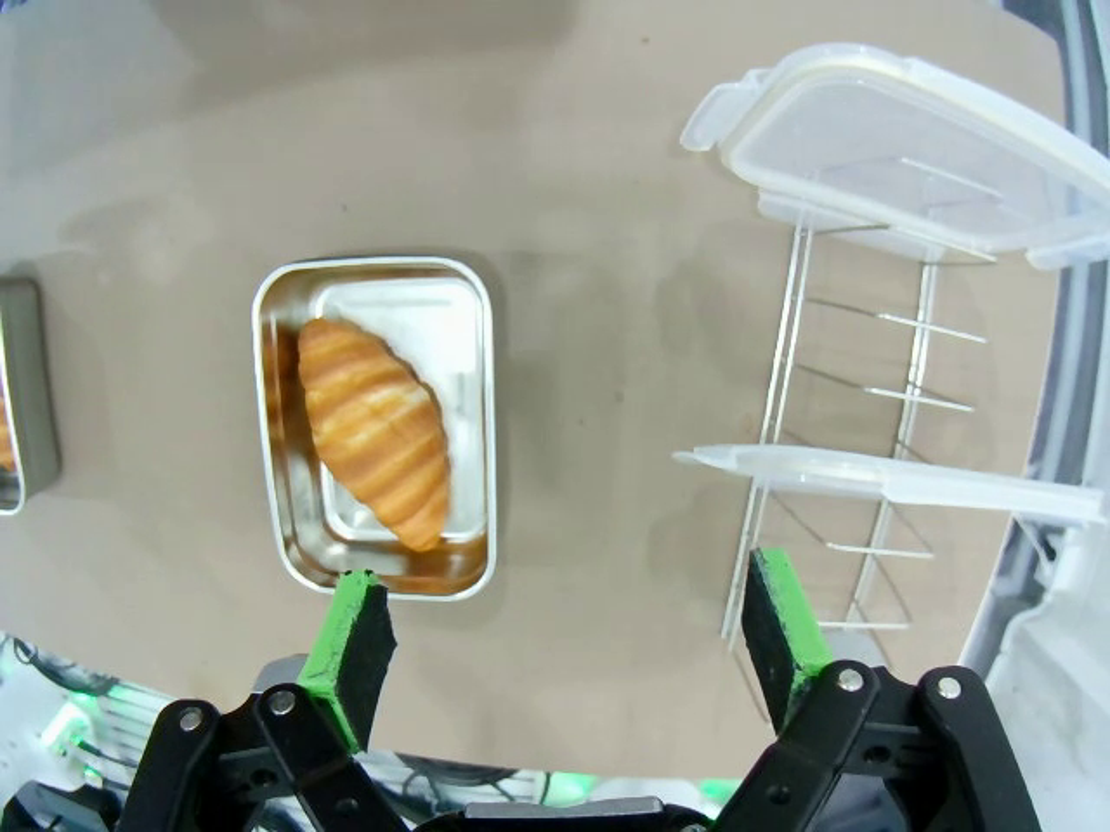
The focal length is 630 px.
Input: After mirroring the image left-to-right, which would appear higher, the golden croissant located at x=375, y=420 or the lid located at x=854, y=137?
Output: The lid.
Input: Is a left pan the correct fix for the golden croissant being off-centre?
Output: Yes.
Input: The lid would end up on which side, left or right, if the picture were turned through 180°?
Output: Left.
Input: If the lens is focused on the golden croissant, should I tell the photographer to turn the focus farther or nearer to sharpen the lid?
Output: Nearer.
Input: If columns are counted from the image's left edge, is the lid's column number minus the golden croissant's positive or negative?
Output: Positive.
